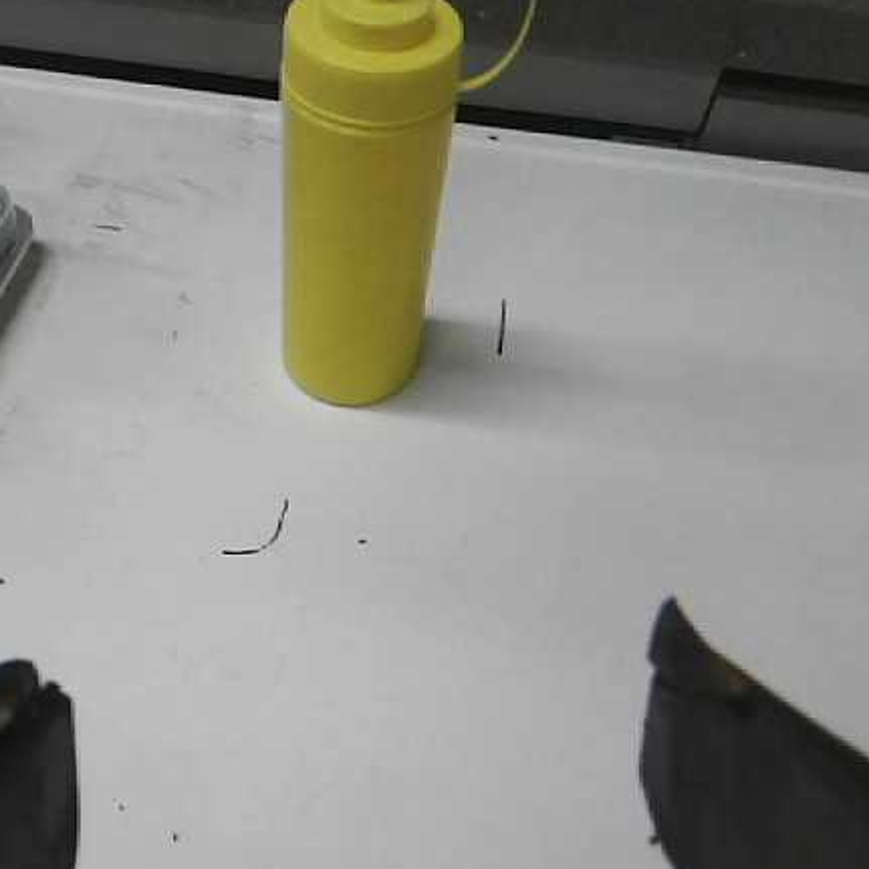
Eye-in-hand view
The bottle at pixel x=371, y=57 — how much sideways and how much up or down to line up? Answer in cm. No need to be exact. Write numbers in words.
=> right one centimetre, then up eight centimetres
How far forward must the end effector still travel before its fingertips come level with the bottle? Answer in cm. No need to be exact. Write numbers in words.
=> twenty-five centimetres
